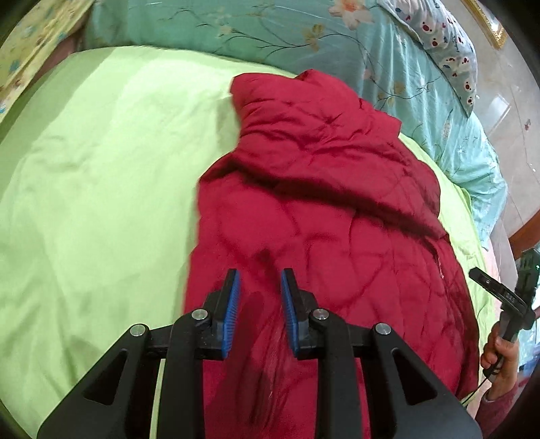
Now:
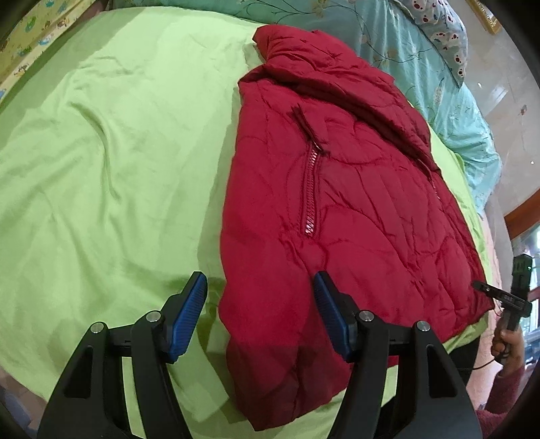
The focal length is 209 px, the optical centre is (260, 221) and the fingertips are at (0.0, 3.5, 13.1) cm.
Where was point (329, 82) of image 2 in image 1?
[319, 176]
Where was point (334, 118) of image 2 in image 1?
[323, 232]
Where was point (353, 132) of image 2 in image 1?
[347, 245]
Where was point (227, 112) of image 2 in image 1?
[180, 242]
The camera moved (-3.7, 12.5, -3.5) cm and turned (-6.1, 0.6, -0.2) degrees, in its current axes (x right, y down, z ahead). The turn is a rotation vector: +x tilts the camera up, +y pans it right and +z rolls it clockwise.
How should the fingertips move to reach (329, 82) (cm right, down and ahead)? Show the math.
In image 1: (319, 176)
Lens distortion: too large to triangulate
Estimated depth ≈ 22.9 cm
Right of the camera ≈ 9.6 cm
Down from the camera ≈ -19.2 cm
Offset = (right, down, depth) - fingertips = (9.6, -19.2, 22.9) - (0.0, 3.5, 13.1) = (9.6, -22.7, 9.8) cm
Between the fingers? no
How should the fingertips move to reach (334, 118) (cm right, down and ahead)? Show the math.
In image 1: (323, 232)
Lens distortion: too large to triangulate
Estimated depth ≈ 24.1 cm
Right of the camera ≈ 9.9 cm
Down from the camera ≈ -13.7 cm
Offset = (right, down, depth) - fingertips = (9.9, -13.7, 24.1) - (0.0, 3.5, 13.1) = (9.9, -17.2, 11.0) cm
Between the fingers? no
